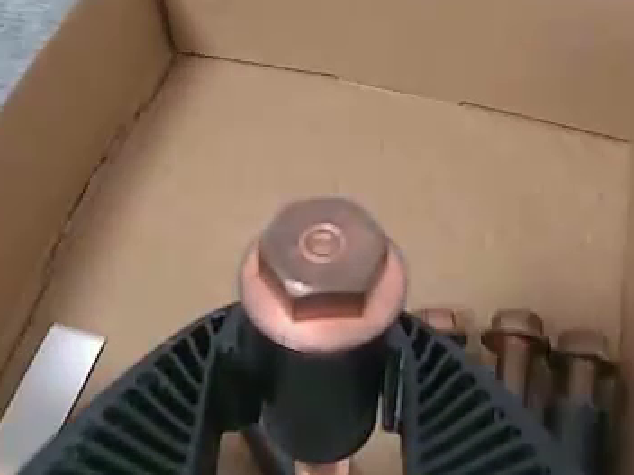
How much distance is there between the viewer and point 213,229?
28.0 centimetres

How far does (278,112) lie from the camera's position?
30.7 centimetres

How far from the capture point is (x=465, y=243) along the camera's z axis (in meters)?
0.28

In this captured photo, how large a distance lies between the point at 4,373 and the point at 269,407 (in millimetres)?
154

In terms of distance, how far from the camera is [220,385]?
0.12 m

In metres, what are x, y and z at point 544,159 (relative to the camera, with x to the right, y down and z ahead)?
(0.084, -0.029, 0.294)

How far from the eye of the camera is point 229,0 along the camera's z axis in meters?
0.29

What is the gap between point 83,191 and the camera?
282 mm

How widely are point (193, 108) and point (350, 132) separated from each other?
0.06 metres

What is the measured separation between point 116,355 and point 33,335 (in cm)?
2.7

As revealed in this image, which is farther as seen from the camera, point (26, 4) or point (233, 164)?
point (26, 4)

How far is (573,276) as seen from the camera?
10.57 inches

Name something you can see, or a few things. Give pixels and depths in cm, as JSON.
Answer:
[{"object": "small silvery slip", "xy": [44, 391], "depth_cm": 25.1}, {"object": "open cardboard box", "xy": [404, 31], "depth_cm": 28.3}]

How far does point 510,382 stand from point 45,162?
156 millimetres

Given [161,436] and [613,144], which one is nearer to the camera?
[161,436]

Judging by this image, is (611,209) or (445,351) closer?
(445,351)

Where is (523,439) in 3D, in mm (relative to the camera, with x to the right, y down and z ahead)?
(25, 24, 97)

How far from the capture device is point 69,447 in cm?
9.6
